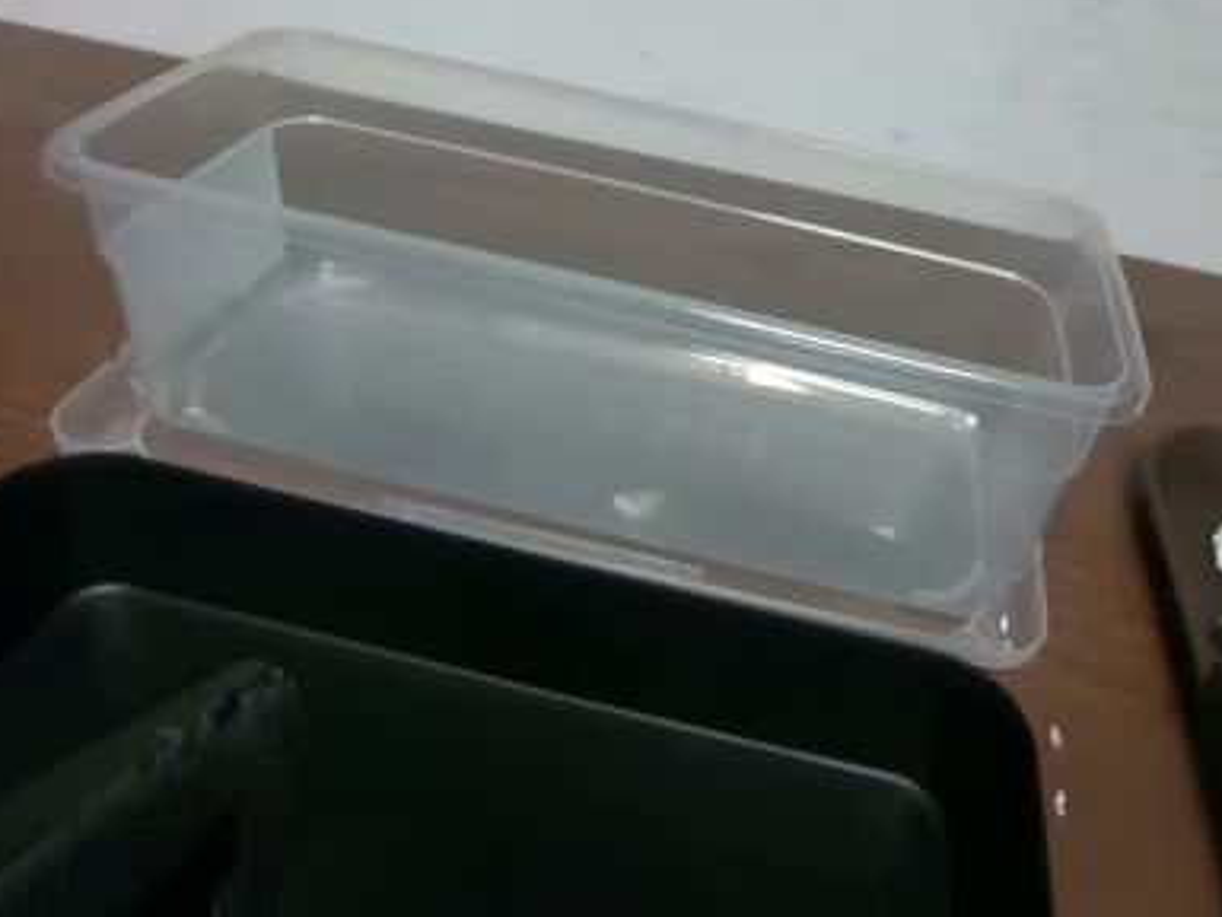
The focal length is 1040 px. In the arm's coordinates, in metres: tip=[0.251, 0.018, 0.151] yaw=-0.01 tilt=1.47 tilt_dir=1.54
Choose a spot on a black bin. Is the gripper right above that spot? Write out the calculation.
Black bin: at (520, 695)
Going straight down, the gripper lands: below the image
Gap right in the image: about -0.031 m
Gap up in the image: about 0.127 m
Image right, in the arm's axes = (cos(yaw), sin(yaw)) = (cos(-0.01), sin(-0.01)) = (1.000, -0.010)
Image up, in the arm's axes = (-sin(yaw), cos(yaw)) = (0.010, 1.000)
Move = gap right * image right + gap up * image up = -0.031 * (1.000, -0.010) + 0.127 * (0.010, 1.000) = (-0.030, 0.127) m
Target = tip + move = (0.251, 0.018) + (-0.030, 0.127) = (0.221, 0.145) m
Length of the move = sqrt((-0.030)^2 + 0.127^2) = 0.130 m
Lined up (within 0.02 m)? 0.130 >= 0.02, so no
